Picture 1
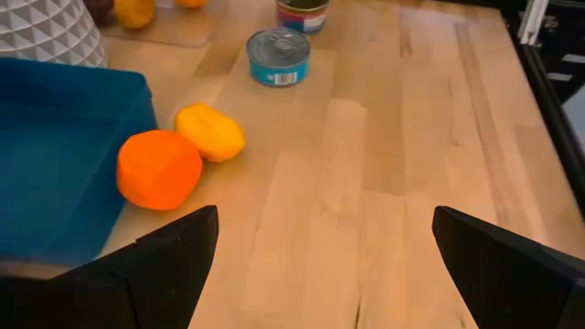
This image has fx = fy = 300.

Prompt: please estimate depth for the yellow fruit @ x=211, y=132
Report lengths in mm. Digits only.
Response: 305

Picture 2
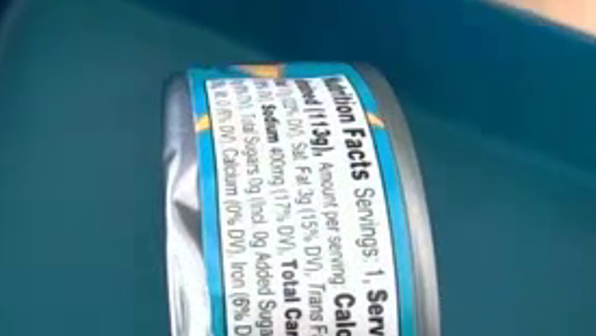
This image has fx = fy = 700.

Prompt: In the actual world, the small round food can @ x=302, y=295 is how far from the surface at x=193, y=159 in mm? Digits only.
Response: 23

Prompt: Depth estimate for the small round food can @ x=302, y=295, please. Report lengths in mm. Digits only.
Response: 85

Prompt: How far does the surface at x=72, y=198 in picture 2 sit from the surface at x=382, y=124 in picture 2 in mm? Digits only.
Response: 131

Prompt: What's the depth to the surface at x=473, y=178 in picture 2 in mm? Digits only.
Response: 211

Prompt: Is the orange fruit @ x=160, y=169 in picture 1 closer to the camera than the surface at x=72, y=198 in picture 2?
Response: No.

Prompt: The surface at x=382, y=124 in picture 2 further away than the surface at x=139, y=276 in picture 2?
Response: No.

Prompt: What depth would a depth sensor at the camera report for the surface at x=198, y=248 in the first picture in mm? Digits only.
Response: 90

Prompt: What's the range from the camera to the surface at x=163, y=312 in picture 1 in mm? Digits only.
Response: 73

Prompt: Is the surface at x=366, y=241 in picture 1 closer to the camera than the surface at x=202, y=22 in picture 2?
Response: No.

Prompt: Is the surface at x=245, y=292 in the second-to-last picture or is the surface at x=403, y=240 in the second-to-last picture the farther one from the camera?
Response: surface at x=403, y=240 in the second-to-last picture

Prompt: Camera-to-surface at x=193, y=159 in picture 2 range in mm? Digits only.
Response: 93

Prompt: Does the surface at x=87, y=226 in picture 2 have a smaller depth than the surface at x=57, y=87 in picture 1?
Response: Yes.

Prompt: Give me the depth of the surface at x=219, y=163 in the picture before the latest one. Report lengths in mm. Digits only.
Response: 323

